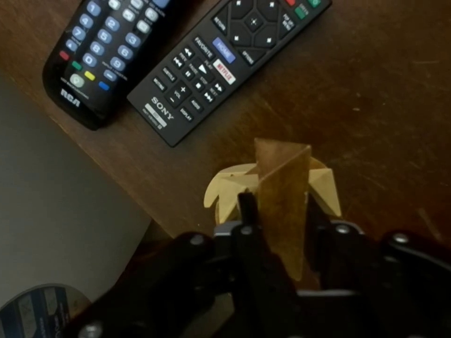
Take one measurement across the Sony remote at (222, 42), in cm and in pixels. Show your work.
Real size ≈ 4.2 cm
Edge pixels: (201, 19), (251, 74)
Size in pixels = √((251 − 201)² + (74 − 19)²) = 74 px
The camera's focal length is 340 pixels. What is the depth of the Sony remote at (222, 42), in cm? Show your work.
Depth = focal length × real size / size in pixels = 340 × 4.2 / 74 = 19.3 cm
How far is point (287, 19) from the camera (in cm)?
19.5
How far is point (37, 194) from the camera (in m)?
0.392
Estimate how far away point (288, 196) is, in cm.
15.1
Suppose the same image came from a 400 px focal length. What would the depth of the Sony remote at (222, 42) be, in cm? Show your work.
Depth = focal length × real size / size in pixels = 400 × 4.2 / 74 = 22.7 cm
